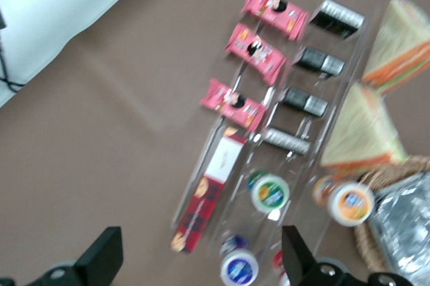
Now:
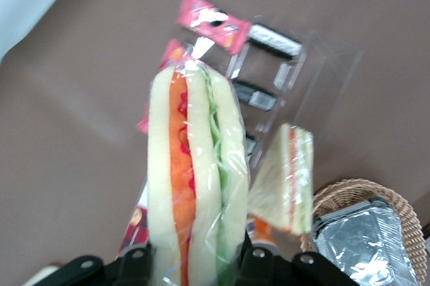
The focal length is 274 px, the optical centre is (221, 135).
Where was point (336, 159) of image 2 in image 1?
hidden
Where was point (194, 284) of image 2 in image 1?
out of view
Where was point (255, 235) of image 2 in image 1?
[340, 184]
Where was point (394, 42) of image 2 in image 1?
hidden
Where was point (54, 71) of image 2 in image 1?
[114, 56]
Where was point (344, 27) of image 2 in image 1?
[378, 25]
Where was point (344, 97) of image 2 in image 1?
hidden
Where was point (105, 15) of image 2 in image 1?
[170, 7]
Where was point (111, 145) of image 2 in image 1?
[164, 129]
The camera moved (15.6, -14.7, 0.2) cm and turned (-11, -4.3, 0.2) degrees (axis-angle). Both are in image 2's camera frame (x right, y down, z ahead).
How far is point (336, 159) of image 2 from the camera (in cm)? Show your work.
In image 1: hidden, so can't triangulate
Estimated depth: about 56.2 cm
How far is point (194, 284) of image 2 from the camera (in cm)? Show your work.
In image 1: out of view, so can't triangulate
Estimated depth: about 11.0 cm
